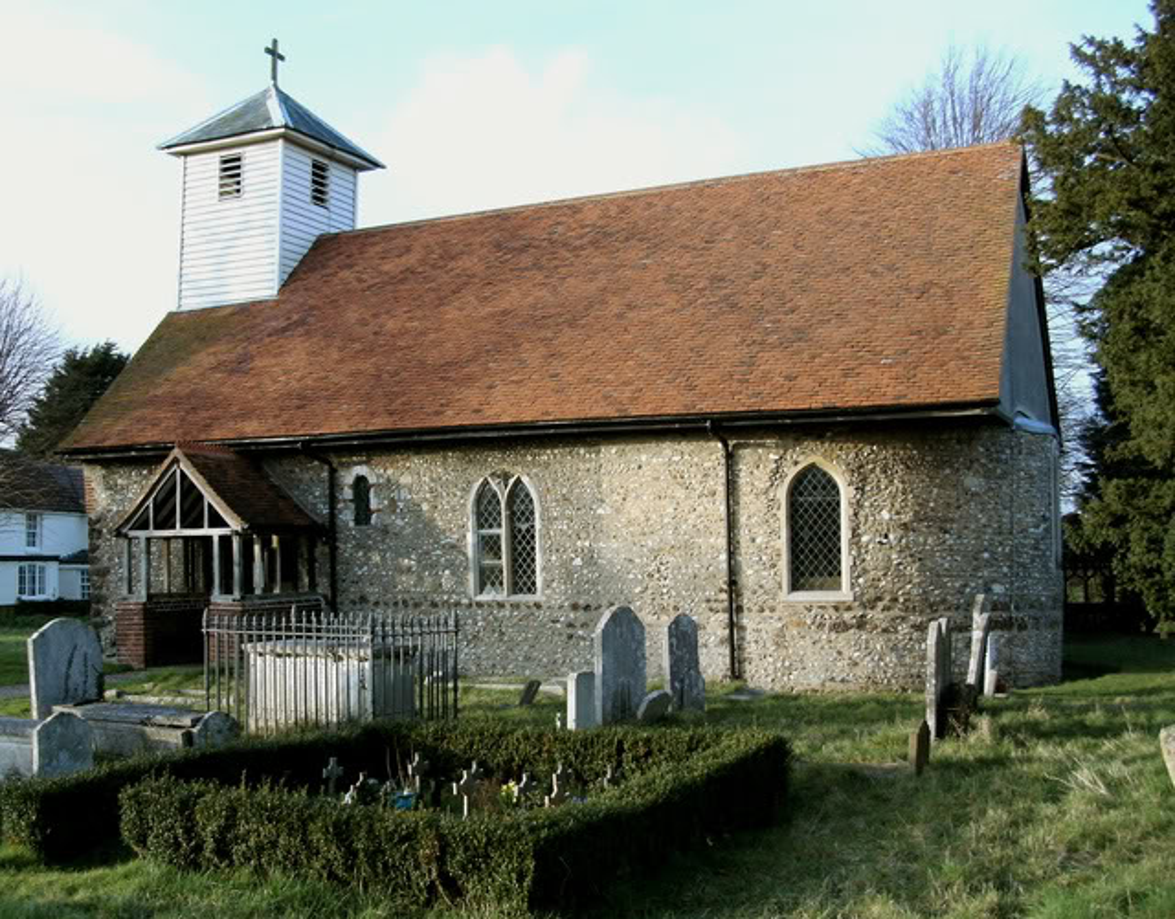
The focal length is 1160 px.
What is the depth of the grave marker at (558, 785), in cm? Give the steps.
Opposite edges: (562, 762), (546, 807)
Physical span parallel to the image plane: about 37.0 cm
Apparent span = sqrt((562 - 546)^2 + (807 - 762)^2) = 48 px
Depth = focal length * physical span / apparent span = 1160 * 37.0 / 48 = 894.2 cm
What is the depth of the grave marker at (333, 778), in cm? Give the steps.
Opposite edges: (337, 757), (325, 795)
Physical span parallel to the image plane: about 33.1 cm
Apparent span = sqrt((337 - 325)^2 + (795 - 757)^2) = 40 px
Depth = focal length * physical span / apparent span = 1160 * 33.1 / 40 = 959.9 cm
